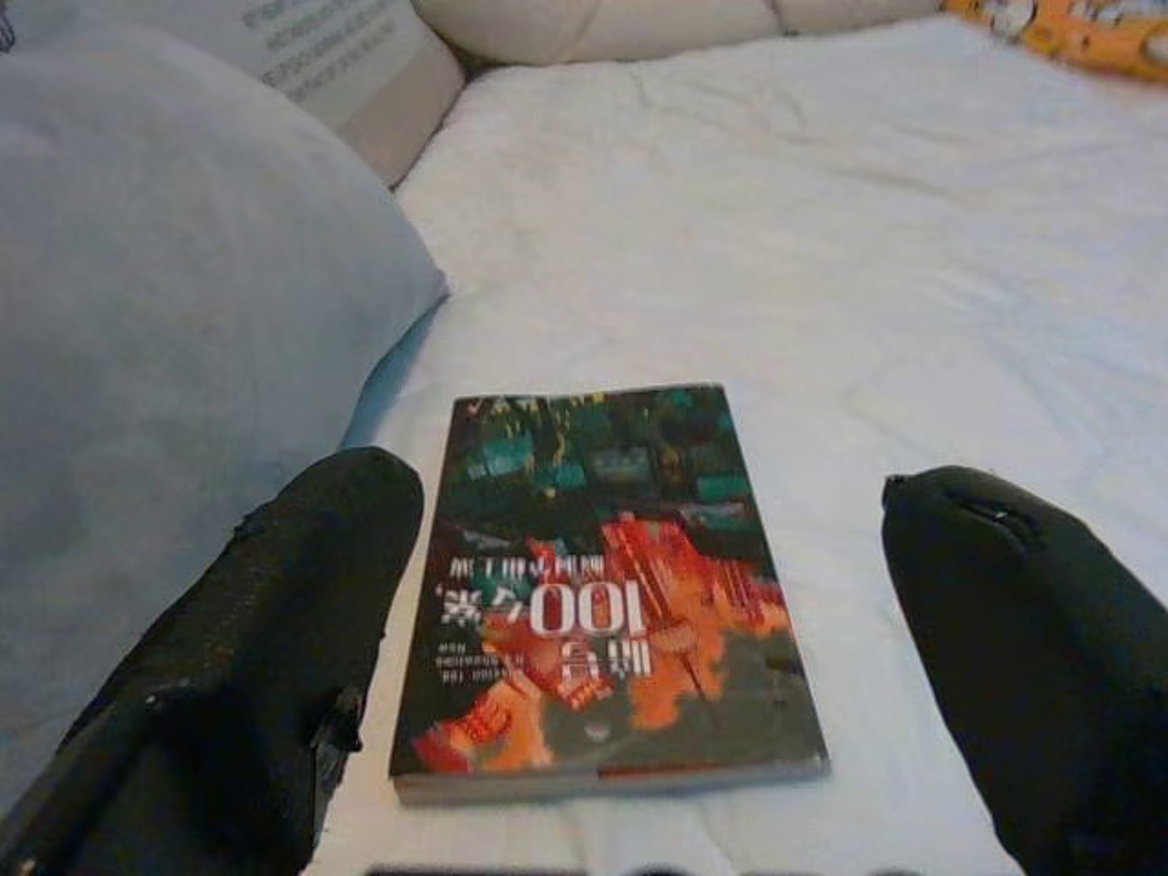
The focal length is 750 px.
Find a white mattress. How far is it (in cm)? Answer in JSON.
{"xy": [895, 232], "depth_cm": 56.2}
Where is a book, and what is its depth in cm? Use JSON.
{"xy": [603, 646], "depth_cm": 28.3}
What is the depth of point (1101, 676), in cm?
6.3
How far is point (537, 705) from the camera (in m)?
0.265
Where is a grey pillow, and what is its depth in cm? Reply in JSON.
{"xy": [212, 272], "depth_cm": 29.9}
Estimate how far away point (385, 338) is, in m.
0.428
